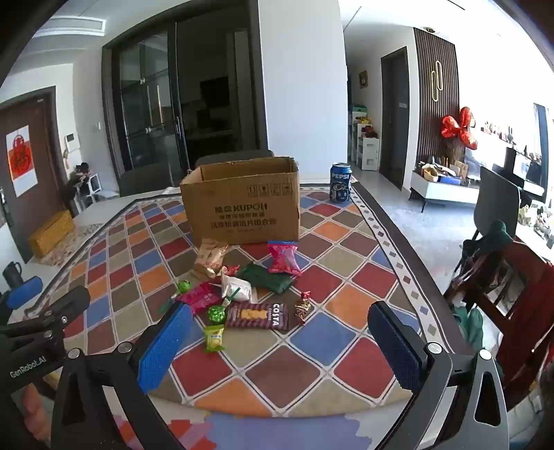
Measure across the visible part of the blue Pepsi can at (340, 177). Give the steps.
Real size ≈ 11.6 cm
Edges: (339, 203), (341, 162)
Size in pixels = √((341 - 339)² + (203 - 162)²) = 41 px
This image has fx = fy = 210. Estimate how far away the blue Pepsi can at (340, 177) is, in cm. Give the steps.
Depth = focal length × real size / size in pixels = 210 × 11.6 / 41 = 59.4 cm
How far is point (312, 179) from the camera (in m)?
0.81
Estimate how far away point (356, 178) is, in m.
3.09
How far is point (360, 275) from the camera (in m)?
0.35
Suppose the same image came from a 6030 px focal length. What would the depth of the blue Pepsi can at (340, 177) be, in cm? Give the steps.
Depth = focal length × real size / size in pixels = 6030 × 11.6 / 41 = 1706.0 cm
